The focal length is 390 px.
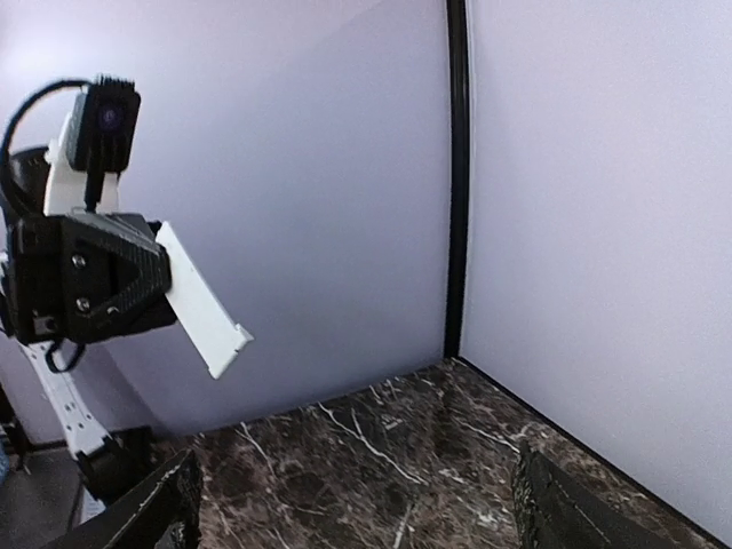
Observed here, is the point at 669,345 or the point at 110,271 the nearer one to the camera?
the point at 110,271

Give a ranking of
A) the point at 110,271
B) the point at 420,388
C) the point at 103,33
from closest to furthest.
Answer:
the point at 110,271
the point at 103,33
the point at 420,388

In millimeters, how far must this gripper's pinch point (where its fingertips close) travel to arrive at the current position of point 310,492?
540

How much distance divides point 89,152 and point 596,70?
658mm

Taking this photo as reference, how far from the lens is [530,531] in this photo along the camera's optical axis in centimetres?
7.8

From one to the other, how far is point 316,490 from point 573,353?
0.503 m

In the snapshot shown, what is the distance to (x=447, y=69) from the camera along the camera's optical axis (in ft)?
2.386

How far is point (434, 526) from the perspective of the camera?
18.77 inches

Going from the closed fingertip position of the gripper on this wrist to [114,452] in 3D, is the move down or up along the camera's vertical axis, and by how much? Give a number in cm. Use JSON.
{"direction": "down", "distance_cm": 19.2}

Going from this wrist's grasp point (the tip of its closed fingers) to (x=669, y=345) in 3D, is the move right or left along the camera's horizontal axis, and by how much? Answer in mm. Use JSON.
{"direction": "right", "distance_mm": 470}

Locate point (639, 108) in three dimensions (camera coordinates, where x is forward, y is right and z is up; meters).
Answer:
(0.430, 0.414, 0.244)

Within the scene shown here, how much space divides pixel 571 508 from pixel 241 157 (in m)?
0.647

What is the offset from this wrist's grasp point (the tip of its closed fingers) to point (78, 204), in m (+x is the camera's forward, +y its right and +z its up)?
(0.089, -0.158, 0.093)

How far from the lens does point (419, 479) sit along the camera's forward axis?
1.849 feet

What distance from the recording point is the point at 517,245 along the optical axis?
2.391 feet

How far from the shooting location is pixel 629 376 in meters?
0.517

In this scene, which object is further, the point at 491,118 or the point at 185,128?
the point at 491,118

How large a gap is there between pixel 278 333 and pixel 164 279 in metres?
0.616

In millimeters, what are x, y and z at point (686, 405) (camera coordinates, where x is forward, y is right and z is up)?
(419, 498, -195)

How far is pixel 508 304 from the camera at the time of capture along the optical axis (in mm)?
778

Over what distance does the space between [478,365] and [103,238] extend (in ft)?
2.880

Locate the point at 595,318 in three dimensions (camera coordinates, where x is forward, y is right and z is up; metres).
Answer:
(0.578, 0.407, -0.073)

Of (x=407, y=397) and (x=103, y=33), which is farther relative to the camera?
(x=407, y=397)

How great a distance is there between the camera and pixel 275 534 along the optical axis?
46.7 cm

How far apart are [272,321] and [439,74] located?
60.1cm

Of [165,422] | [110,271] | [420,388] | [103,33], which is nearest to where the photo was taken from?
[110,271]

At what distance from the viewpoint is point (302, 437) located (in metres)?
0.666
